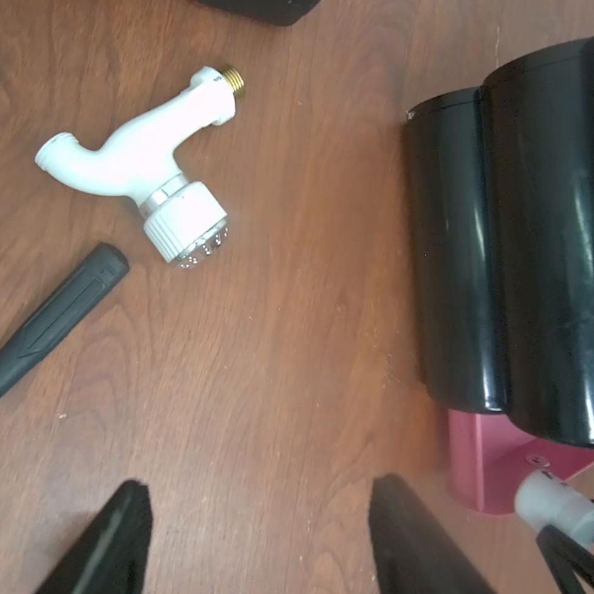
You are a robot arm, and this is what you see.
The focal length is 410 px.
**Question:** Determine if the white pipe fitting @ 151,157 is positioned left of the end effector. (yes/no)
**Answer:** yes

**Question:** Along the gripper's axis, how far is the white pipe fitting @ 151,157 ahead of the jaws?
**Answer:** The along-axis distance from the fingertips to the white pipe fitting @ 151,157 works out to 13.3 centimetres.

